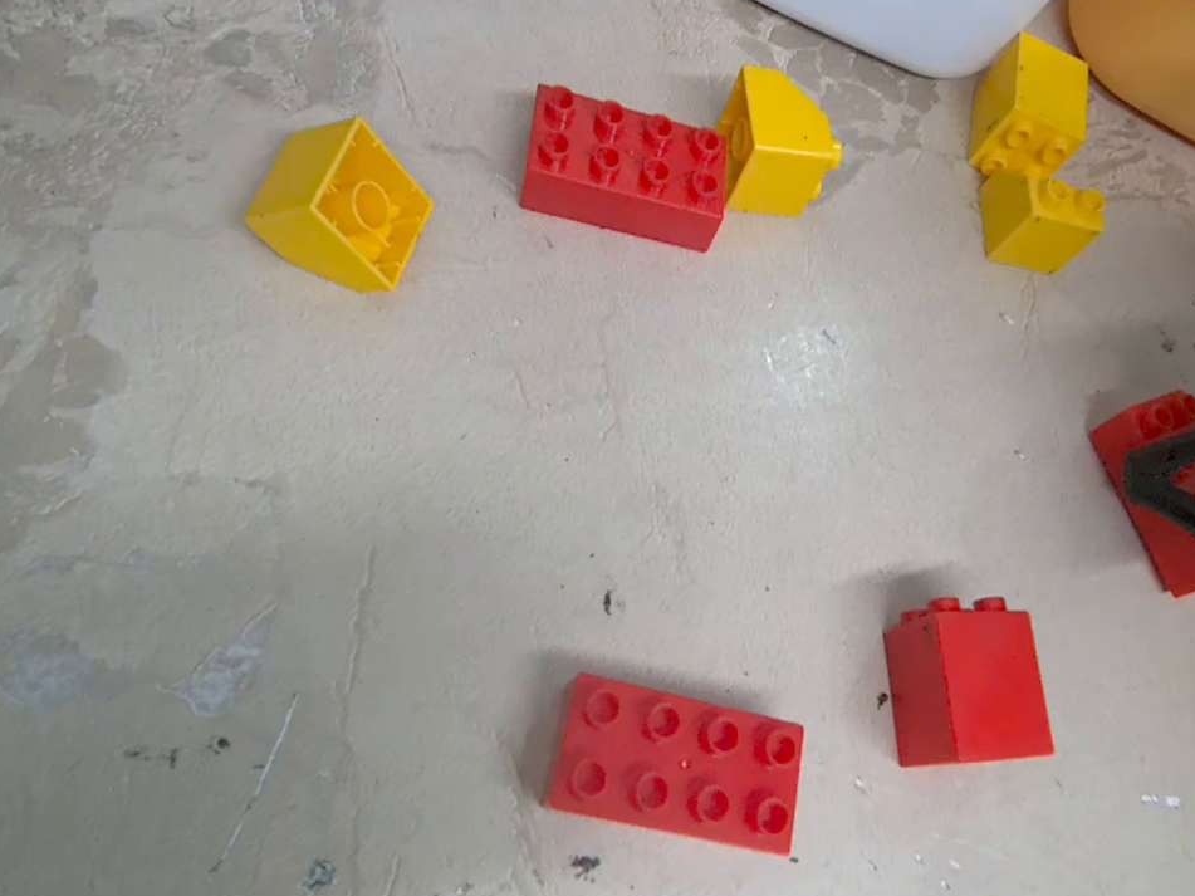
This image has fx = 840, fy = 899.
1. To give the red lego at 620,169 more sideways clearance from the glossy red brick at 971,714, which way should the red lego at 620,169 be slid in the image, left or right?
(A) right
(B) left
B
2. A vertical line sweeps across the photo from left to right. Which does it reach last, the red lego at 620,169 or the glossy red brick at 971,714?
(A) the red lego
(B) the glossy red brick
B
